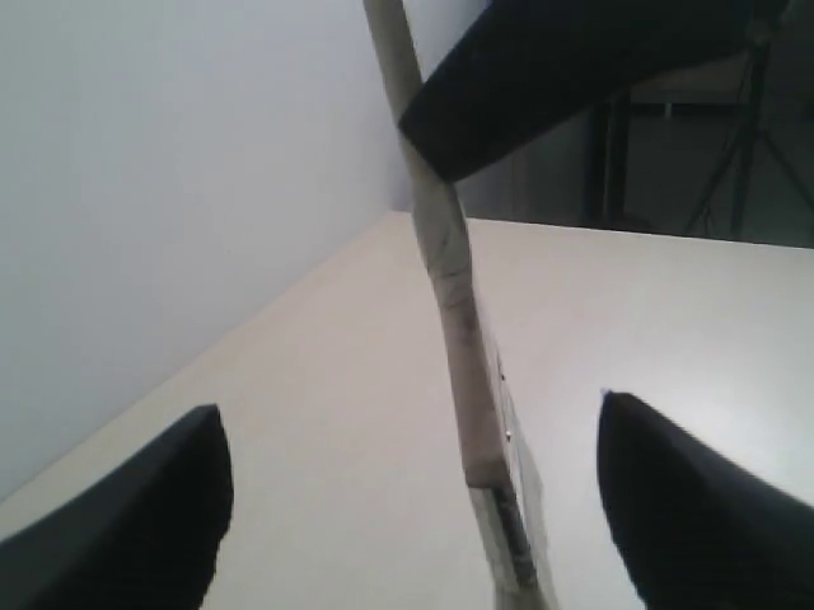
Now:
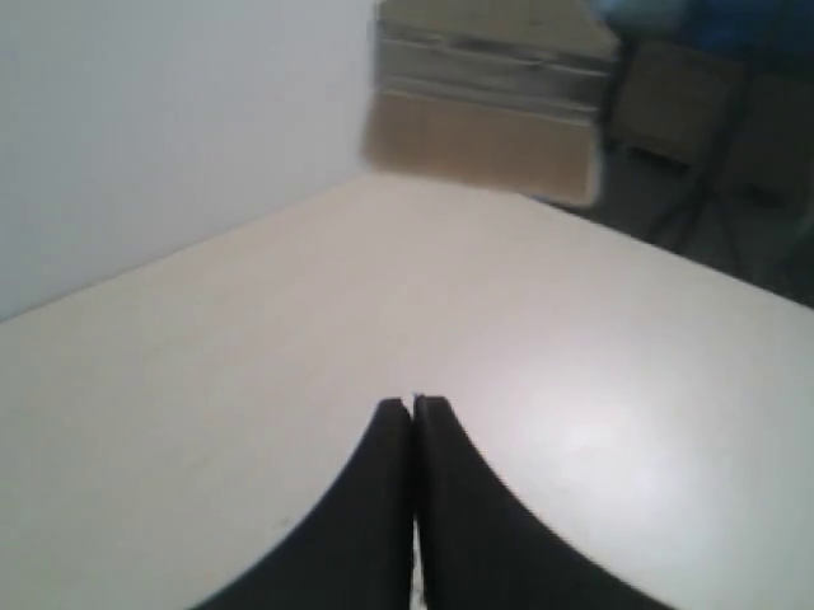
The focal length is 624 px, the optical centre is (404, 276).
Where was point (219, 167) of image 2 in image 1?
[114, 323]
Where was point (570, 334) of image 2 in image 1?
[541, 384]
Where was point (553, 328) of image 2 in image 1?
[522, 381]
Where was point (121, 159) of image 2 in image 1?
out of view
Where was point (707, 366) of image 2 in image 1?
[713, 373]
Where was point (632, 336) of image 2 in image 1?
[618, 361]
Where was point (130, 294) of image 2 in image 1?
[41, 493]
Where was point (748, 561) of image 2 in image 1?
out of view
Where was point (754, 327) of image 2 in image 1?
[769, 301]
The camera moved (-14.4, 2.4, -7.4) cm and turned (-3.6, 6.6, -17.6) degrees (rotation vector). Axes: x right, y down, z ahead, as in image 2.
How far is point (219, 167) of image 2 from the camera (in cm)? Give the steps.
In image 1: (114, 323)
Lens distortion: small
Without the rotation = (114, 323) rotated by (3.6, -6.6, 17.6) degrees = (27, 179)
Disparity in x = 27 - 219 = -192 px
Pixels from centre = 27 - 404 = -377 px
Depth = (focal length * move right - pixels from centre * move ahead) / disparity = (624 * (-14.4) - (-377) * (-7.4)) / (-192) = (-8985.6 - 2789.8) / (-192) = -11775.4 / (-192) = 61.3 cm
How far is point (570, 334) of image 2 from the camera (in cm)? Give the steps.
In image 1: (541, 384)
Lens distortion: small
Without the rotation = (541, 384) rotated by (3.6, -6.6, 17.6) degrees = (435, 368)
Disparity in x = 435 - 570 = -135 px
Pixels from centre = 435 - 404 = 31 px
Depth = (focal length * move right - pixels from centre * move ahead) / disparity = (624 * (-14.4) - 31 * (-7.4)) / (-135) = (-8985.6 - (-229.4)) / (-135) = -8756.2 / (-135) = 64.9 cm
